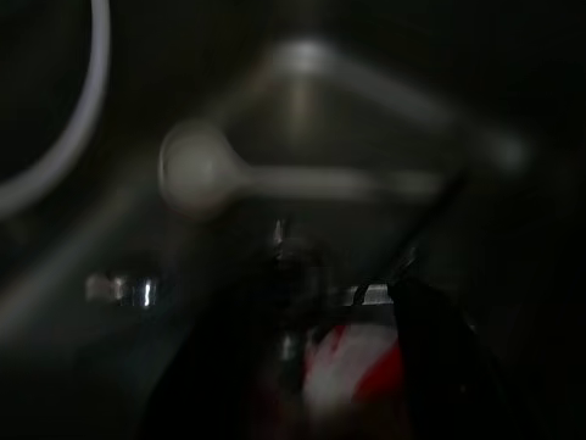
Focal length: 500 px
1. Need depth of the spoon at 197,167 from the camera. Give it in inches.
15.8 in
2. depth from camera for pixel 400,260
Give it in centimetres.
39.2 cm
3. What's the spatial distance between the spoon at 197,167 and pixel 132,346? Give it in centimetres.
15.0 cm
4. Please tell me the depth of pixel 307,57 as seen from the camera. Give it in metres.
0.473 m
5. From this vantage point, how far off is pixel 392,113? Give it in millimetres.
459 mm
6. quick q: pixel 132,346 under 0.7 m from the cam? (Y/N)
Y
